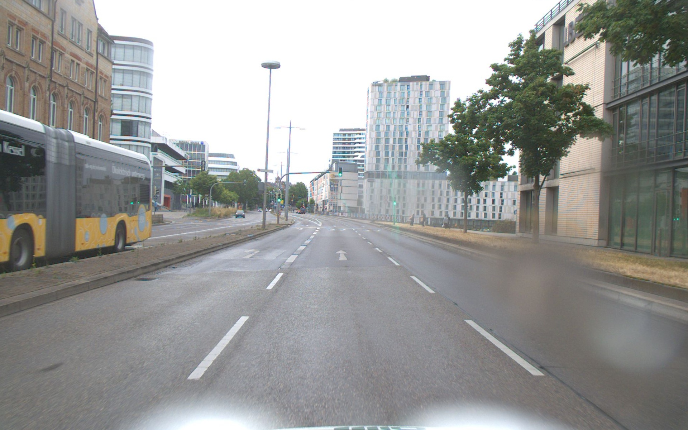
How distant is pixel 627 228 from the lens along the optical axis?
32.2m

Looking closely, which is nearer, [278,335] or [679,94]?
[278,335]

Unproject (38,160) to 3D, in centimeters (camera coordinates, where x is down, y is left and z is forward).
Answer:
(-111, 713, 1327)

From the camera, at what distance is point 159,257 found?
1590 centimetres

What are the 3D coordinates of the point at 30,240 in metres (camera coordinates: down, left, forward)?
(0.62, 7.10, 12.89)

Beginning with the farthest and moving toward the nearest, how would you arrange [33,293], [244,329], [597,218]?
[597,218] → [33,293] → [244,329]

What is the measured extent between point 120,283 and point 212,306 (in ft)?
11.6

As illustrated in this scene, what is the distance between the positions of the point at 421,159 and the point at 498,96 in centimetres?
1599

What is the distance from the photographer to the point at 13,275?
35.5ft

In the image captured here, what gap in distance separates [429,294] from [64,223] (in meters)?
9.39

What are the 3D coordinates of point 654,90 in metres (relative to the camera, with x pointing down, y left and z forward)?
(-5.58, -14.70, 27.95)

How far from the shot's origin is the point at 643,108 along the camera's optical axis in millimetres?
29309

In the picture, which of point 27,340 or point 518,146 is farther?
point 518,146

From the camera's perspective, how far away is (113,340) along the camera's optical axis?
6741 mm

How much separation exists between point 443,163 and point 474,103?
15.9m

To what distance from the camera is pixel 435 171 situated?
4533 centimetres

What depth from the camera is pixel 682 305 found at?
30.0 ft

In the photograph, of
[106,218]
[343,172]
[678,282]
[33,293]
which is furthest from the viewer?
[343,172]

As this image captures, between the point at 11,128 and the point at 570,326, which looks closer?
the point at 570,326

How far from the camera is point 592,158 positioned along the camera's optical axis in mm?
33763

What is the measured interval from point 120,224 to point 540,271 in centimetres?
1271

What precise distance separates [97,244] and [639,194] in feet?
83.4

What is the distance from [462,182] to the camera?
42.8 meters
